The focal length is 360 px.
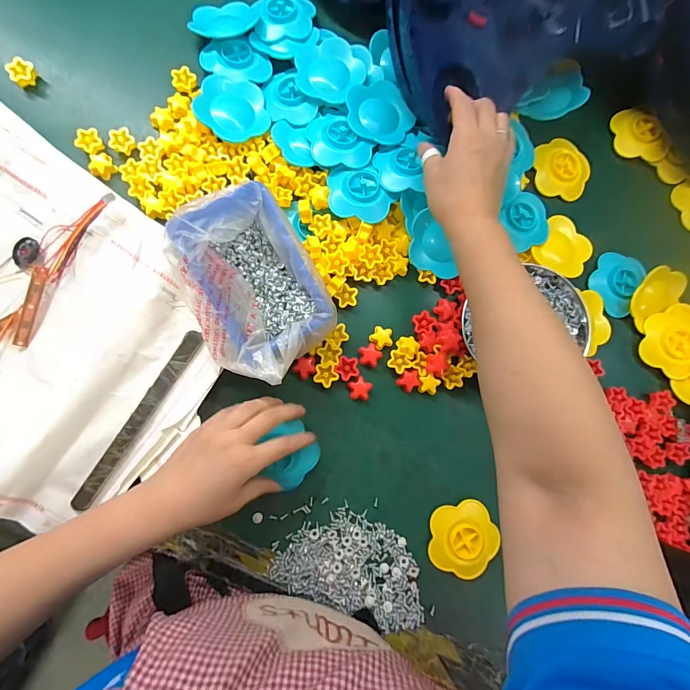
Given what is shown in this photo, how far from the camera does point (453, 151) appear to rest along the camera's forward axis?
31.4 cm

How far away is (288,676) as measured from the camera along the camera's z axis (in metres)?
0.215

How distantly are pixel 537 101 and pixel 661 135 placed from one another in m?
0.169

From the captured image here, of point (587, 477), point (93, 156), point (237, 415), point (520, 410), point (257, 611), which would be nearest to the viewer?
point (587, 477)

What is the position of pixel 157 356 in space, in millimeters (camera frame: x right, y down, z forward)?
(-197, 12, 379)

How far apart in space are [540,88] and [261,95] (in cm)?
32.9

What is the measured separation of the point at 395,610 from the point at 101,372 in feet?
1.268

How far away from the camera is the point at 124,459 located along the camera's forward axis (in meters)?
0.361

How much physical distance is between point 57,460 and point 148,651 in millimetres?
222

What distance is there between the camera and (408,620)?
1.245 feet

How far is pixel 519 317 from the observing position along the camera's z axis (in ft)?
0.819

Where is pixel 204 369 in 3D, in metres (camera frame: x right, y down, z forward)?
(-0.148, 0.026, 0.381)

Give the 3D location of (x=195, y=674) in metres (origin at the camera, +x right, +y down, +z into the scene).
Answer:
(-0.085, 0.188, 0.204)

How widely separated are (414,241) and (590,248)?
214 mm

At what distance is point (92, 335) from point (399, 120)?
0.398 meters

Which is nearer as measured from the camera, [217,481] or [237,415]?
[217,481]

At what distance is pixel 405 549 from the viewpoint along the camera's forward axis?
0.388 meters

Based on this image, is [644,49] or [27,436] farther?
[644,49]

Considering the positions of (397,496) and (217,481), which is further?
(397,496)

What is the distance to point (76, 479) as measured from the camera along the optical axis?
352mm

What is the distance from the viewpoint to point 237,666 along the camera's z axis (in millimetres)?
215

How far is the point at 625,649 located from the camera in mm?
155

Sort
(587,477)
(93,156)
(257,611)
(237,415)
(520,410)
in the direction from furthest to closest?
(93,156) → (237,415) → (257,611) → (520,410) → (587,477)
